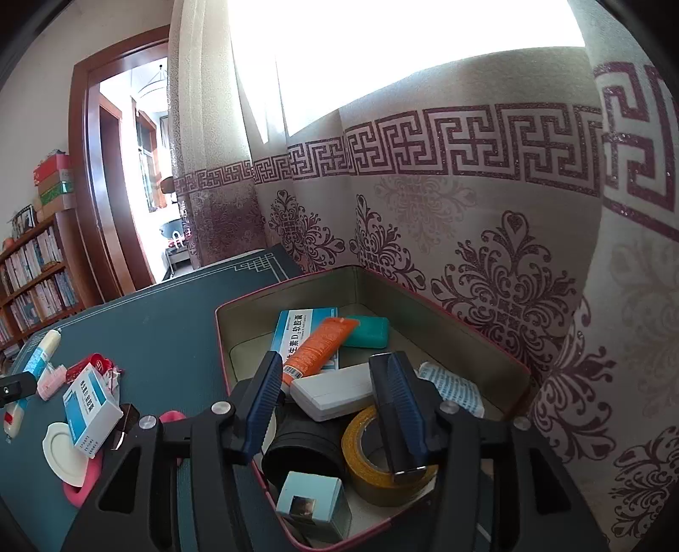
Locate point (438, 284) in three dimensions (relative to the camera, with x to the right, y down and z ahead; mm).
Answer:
(86, -5, 207)

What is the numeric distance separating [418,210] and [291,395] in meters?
0.17

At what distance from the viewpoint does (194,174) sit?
1.584 feet

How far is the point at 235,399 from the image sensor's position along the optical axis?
0.269 feet

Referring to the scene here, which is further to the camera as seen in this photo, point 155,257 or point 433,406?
point 155,257

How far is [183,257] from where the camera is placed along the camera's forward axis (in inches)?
117.60

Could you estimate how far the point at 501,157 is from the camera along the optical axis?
0.394 ft

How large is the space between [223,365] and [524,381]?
0.22 m

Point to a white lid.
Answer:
[64, 450]

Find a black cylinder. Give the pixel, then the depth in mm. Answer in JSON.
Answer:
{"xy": [304, 452], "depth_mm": 122}

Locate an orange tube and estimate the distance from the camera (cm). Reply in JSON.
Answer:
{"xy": [316, 350], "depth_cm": 20.7}

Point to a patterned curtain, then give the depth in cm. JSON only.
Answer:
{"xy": [467, 212], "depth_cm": 16.0}

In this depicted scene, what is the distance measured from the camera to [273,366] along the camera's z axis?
10.5 centimetres

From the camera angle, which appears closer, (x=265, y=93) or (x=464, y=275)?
(x=464, y=275)

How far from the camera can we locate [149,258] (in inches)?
87.97

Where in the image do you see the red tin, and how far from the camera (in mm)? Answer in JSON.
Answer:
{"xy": [297, 287], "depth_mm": 299}

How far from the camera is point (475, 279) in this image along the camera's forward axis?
177mm

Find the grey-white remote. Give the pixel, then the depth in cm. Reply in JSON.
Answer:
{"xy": [335, 391], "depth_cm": 15.5}

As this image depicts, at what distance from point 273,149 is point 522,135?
0.42 metres

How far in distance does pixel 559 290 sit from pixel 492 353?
74mm

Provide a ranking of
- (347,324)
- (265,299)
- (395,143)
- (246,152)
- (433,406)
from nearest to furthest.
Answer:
(433,406) < (395,143) < (347,324) < (265,299) < (246,152)

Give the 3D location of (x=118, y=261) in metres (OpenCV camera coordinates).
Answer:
(-1.349, -0.180, 1.201)

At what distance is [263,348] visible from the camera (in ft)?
0.92
